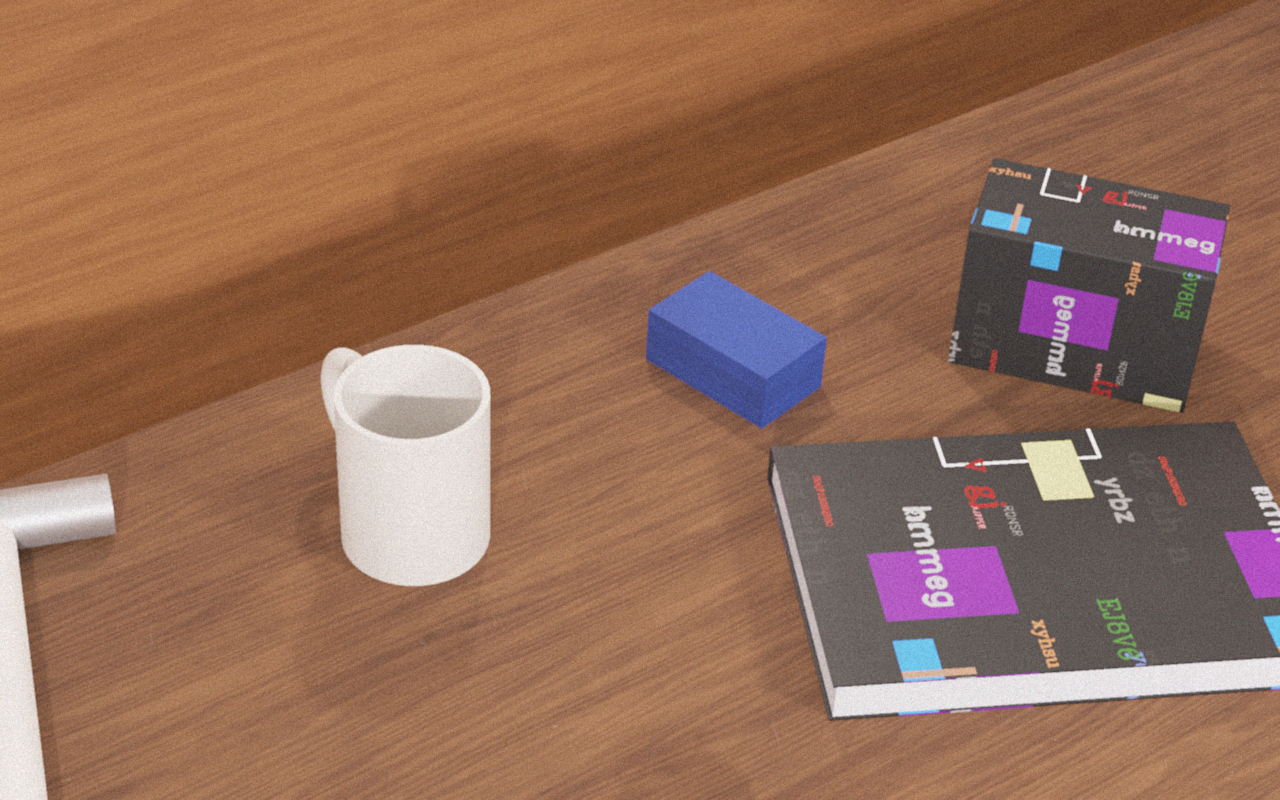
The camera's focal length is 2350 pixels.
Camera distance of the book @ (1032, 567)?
102.2 centimeters
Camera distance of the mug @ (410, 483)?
99.0 centimeters
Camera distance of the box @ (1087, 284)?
111.1 centimeters
